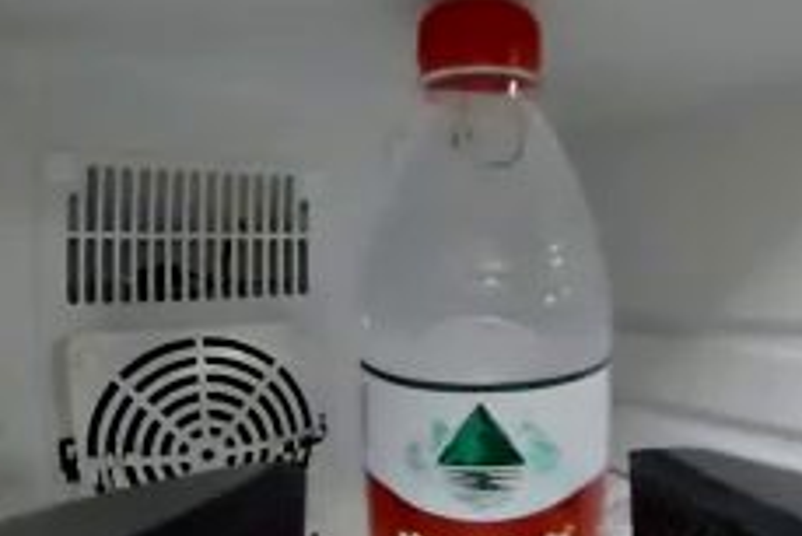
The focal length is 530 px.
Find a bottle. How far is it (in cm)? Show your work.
Position in the image: (481, 271)
Opposite edges: (365, 352), (607, 352)
Size in the image = 607 - 365 = 242 px
Physical size ≈ 5.1 cm
Distance from the camera = focal length * physical size / size in the image = 530 * 5.1 / 242 = 11.2 cm
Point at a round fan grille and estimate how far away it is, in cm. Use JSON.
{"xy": [201, 401], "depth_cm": 17.1}
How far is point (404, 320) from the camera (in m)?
0.104
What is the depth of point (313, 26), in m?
0.153
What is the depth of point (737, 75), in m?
0.180
